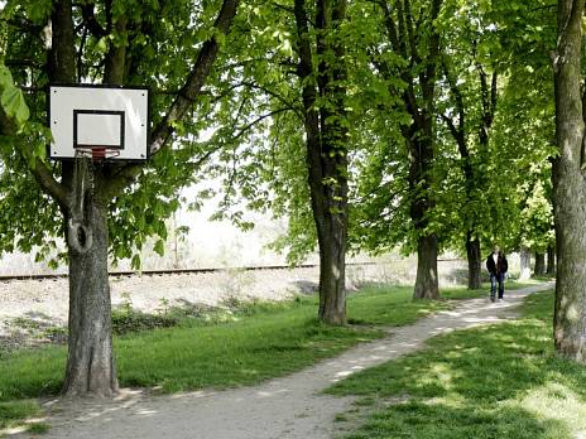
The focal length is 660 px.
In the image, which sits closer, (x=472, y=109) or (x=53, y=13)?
(x=53, y=13)

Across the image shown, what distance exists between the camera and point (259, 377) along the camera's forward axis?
1039 centimetres

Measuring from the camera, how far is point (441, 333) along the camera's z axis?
48.5 ft

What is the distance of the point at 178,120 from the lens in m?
9.46

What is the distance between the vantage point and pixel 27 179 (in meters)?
10.9

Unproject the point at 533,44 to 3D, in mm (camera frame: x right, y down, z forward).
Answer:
(4713, -3427, 12991)

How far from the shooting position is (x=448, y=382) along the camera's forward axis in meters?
9.06

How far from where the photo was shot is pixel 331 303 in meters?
15.7

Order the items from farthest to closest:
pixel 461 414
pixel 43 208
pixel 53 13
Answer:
1. pixel 43 208
2. pixel 53 13
3. pixel 461 414

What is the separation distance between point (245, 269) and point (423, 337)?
1375 centimetres

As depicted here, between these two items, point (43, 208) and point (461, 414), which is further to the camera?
point (43, 208)

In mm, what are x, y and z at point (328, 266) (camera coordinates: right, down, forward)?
(848, 1116, 15603)

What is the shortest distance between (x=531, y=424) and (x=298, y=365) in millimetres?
5218

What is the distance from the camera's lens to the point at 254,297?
2521 cm

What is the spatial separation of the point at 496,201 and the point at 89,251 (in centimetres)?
1526

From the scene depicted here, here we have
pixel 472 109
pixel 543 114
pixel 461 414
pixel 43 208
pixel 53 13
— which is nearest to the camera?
pixel 461 414

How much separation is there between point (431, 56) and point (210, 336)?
1188 centimetres

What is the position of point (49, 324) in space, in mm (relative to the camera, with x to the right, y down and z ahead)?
(-6150, 2668, 16693)

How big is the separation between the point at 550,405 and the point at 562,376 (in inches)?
62.5

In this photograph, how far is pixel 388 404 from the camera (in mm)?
8045

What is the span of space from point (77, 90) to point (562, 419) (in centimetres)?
716

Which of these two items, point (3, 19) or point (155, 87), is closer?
point (3, 19)

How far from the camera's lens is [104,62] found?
35.2ft
